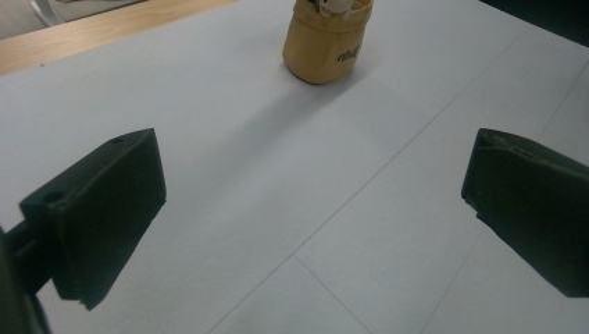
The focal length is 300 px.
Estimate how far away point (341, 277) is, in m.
0.20
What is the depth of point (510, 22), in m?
0.47
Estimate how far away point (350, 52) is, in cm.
30.4
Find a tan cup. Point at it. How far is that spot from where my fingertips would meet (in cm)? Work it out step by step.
Where the fingertips would meet: pixel (307, 154), depth ≈ 10.8 cm
Tan cup: pixel (322, 43), depth ≈ 28.5 cm
Forward = object depth − fingertip depth = 28.5 − 10.8 = 17.7 cm
Right of the fingertips ≈ 2.2 cm
Down from the fingertips ≈ -11.2 cm
Distance = √(forward² + right² + down²) = √(17.7² + 2.2² + (-11.2)²) = 21.1 cm
